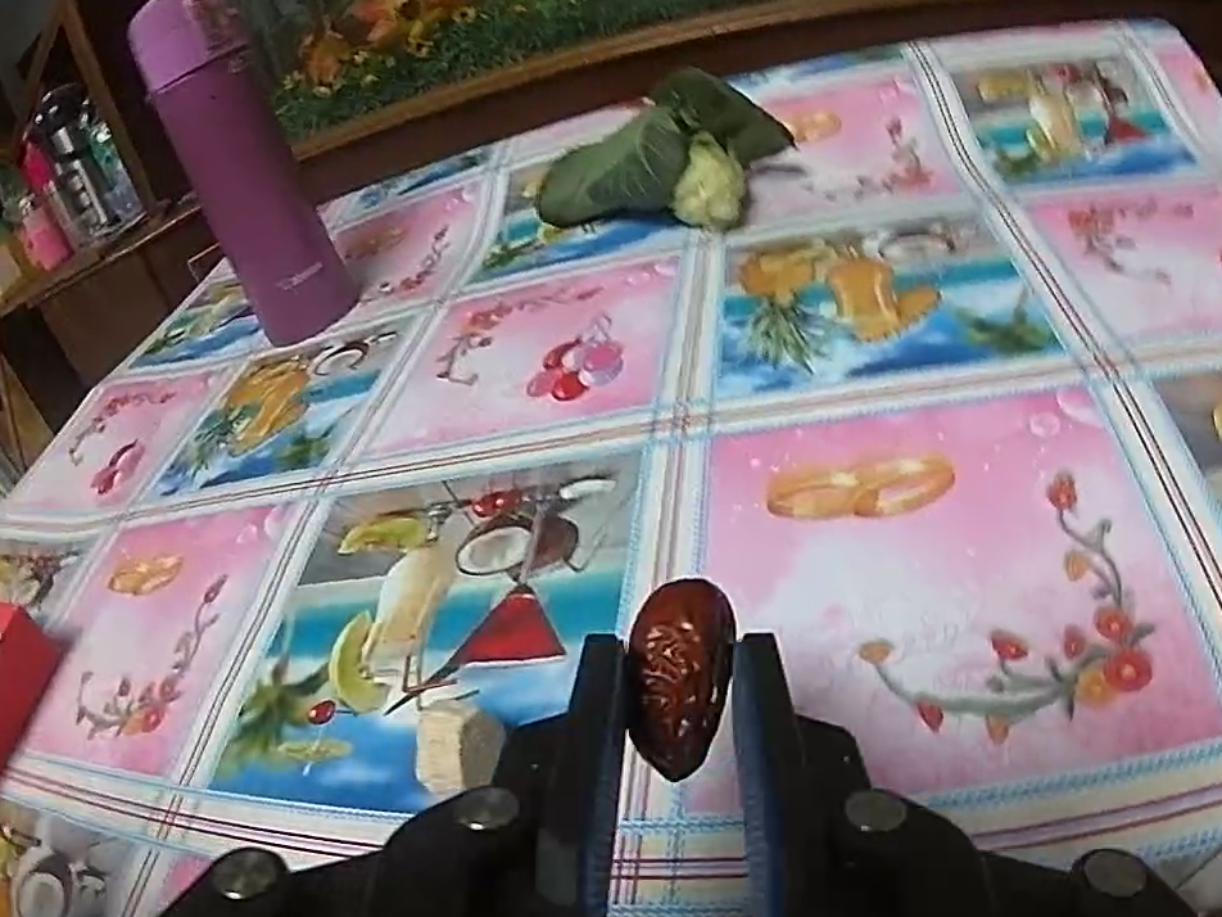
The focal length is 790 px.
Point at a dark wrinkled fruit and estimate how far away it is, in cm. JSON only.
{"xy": [684, 633], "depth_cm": 11.8}
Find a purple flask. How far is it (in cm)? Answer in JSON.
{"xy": [193, 53], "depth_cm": 30.2}
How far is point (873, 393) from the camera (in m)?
0.244
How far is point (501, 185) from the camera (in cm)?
47.3
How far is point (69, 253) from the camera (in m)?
1.320
